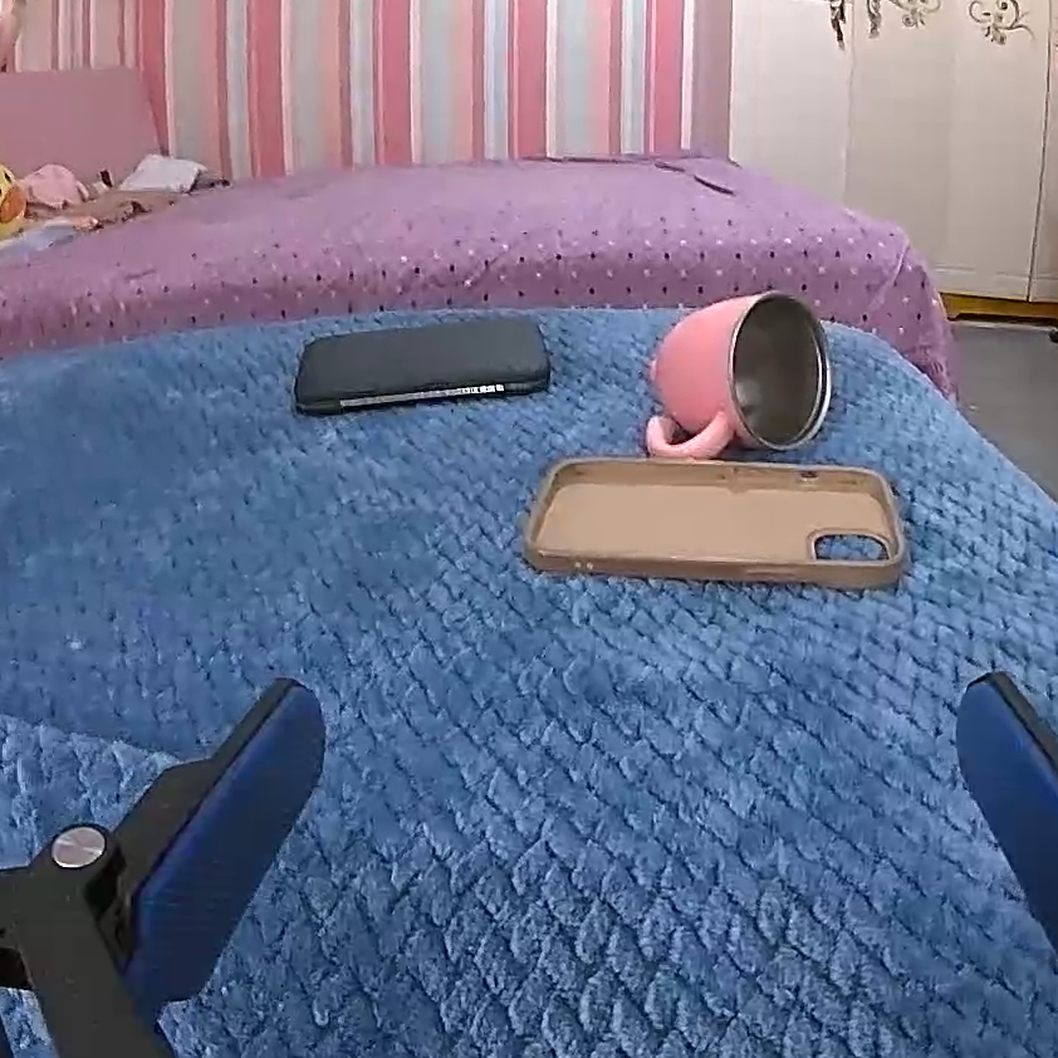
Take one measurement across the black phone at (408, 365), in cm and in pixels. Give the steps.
Physical size ≈ 15.4 cm
Edges: (295, 376), (547, 352)
Size in the image = sqrt((547 - 295)^2 + (376 - 352)^2) = 253 px
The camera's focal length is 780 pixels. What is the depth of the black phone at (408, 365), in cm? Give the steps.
Distance = focal length * physical size / size in the image = 780 * 15.4 / 253 = 47.5 cm
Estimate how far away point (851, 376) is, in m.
0.45
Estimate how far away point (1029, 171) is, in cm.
241.4
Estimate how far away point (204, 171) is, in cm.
252.8
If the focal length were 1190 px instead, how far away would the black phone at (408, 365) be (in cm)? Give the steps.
Distance = focal length * physical size / size in the image = 1190 * 15.4 / 253 = 72.4 cm
